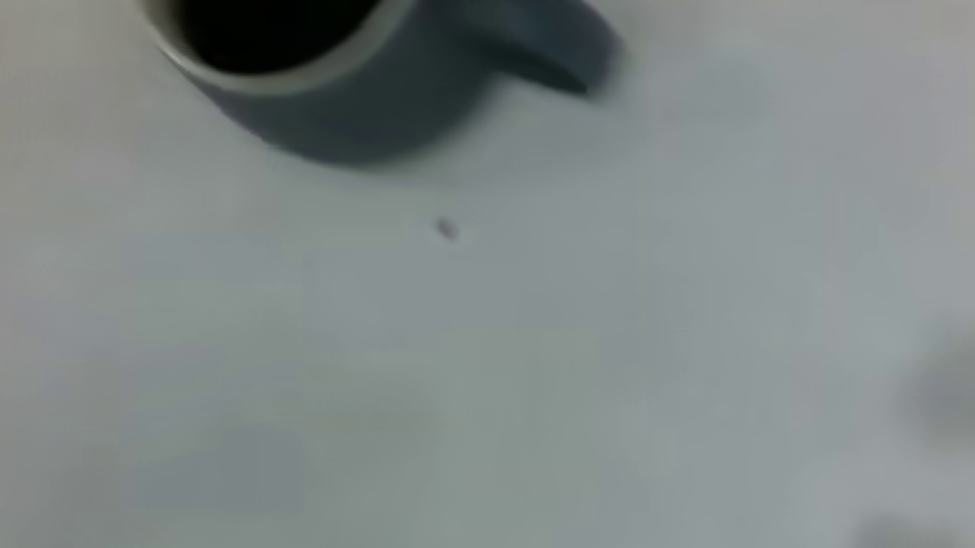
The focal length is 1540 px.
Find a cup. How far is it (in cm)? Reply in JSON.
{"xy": [344, 1], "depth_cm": 47.3}
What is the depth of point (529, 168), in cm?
46.9
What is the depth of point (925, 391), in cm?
44.1
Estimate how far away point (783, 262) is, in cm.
45.1
